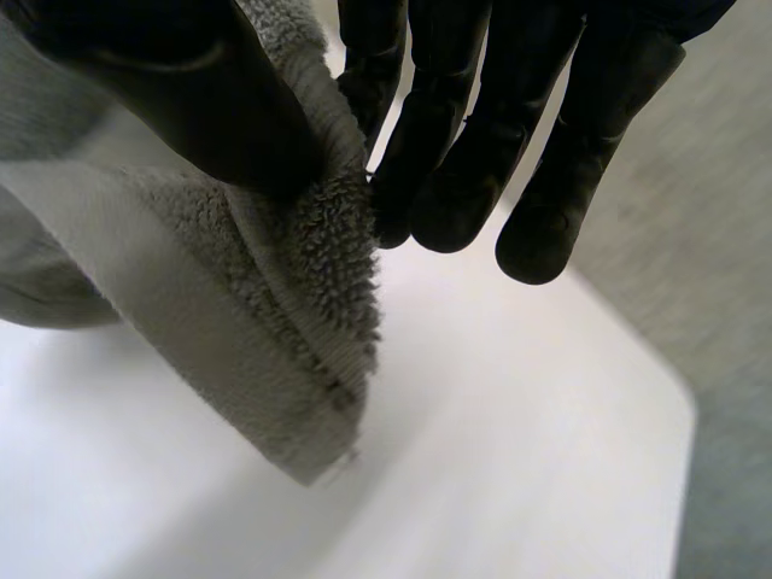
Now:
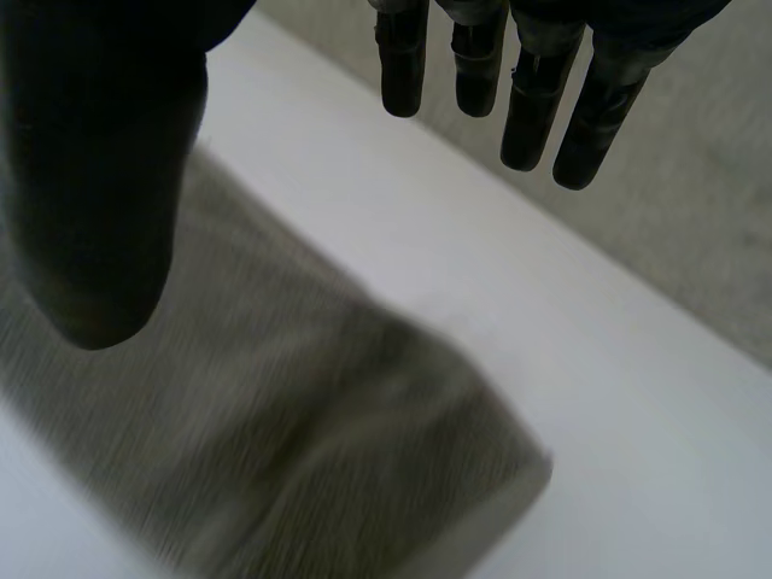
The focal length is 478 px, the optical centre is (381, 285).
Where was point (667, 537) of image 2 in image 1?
[472, 451]
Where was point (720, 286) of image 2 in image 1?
[601, 250]
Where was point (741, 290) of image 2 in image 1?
[616, 255]
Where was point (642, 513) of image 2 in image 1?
[458, 432]
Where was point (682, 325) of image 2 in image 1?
[561, 281]
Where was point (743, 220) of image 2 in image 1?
[625, 193]
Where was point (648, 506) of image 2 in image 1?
[465, 427]
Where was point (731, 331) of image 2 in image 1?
[604, 290]
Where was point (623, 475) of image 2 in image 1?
[451, 403]
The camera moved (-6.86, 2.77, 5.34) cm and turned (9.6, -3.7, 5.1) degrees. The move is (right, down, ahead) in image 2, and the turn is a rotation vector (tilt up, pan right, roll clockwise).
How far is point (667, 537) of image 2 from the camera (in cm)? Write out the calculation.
Match in image 1: (472, 451)
Lens distortion: small
Without the rotation = (472, 451) rotated by (-9.6, 3.7, -5.1) degrees = (532, 539)
Disparity in x = 532 − 667 = -135 px
Pixels from centre = 532 − 381 = 151 px
Depth = (focal length × move right − pixels from centre × move ahead) ÷ disparity = (478 × (-6.86) − 151 × 5.34) ÷ (-135) = (-3279.08 − 806.34) ÷ (-135) = -4085.42 ÷ (-135) = 30.3 cm
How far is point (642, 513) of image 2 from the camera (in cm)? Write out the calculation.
Match in image 1: (458, 432)
Lens distortion: small
Without the rotation = (458, 432) rotated by (-9.6, 3.7, -5.1) degrees = (514, 518)
Disparity in x = 514 − 642 = -128 px
Pixels from centre = 514 − 381 = 133 px
Depth = (focal length × move right − pixels from centre × move ahead) ÷ disparity = (478 × (-6.86) − 133 × 5.34) ÷ (-128) = (-3279.08 − 710.22) ÷ (-128) = -3989.3 ÷ (-128) = 31.2 cm
